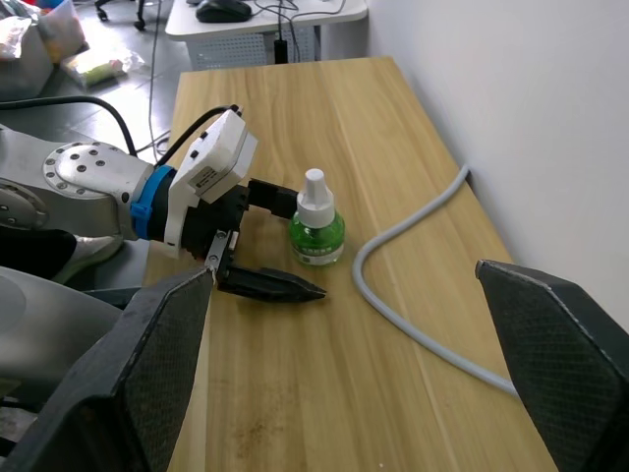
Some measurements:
Before I do anything, I need to know how wide the bottle is. 0.038 m.
